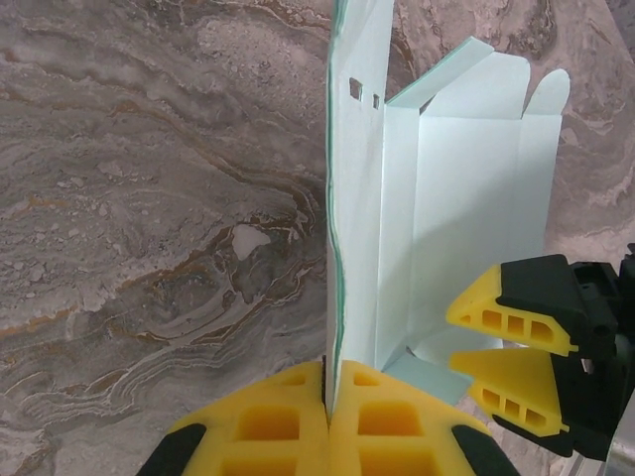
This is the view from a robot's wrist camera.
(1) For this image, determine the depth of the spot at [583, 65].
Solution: 440 millimeters.
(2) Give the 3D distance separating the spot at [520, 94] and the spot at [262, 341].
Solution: 200 millimeters.
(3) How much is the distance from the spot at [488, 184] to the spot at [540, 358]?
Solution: 107 millimeters.
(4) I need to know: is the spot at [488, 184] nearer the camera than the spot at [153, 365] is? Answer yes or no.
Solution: No.
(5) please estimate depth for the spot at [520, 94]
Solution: 220 millimeters.
